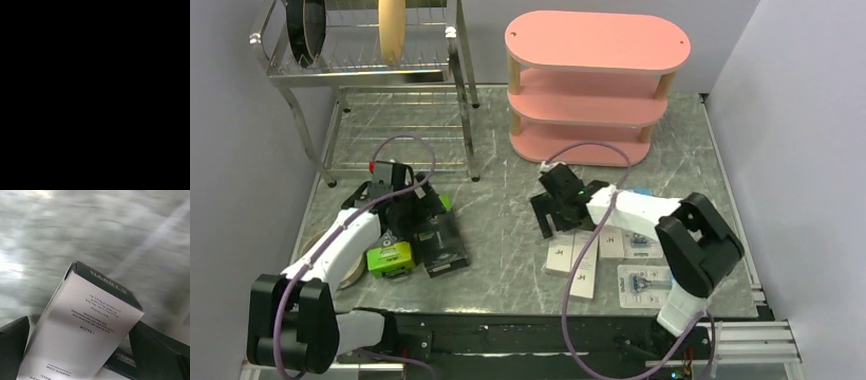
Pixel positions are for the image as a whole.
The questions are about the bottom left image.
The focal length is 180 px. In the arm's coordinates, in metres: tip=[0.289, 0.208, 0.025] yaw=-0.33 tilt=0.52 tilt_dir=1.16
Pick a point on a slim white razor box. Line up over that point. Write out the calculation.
Slim white razor box: pixel (80, 360)
Where the gripper would land: (77, 321)
Error right in the image ≈ 0.002 m
Error up in the image ≈ -0.018 m
Image right, in the arm's axes = (cos(yaw), sin(yaw)) = (cos(-0.33), sin(-0.33)) = (0.946, -0.324)
Image up, in the arm's axes = (-sin(yaw), cos(yaw)) = (0.324, 0.946)
Move = error right · image right + error up · image up = 0.002 · (0.946, -0.324) + (-0.018) · (0.324, 0.946) = (-0.004, -0.018) m
New position = tip + move = (0.289, 0.208) + (-0.004, -0.018) = (0.285, 0.190) m
Distance to move = √((-0.004)² + (-0.018)²) = 0.018 m
Lined up already (within 0.02 m)? 0.018 < 0.02, so yes
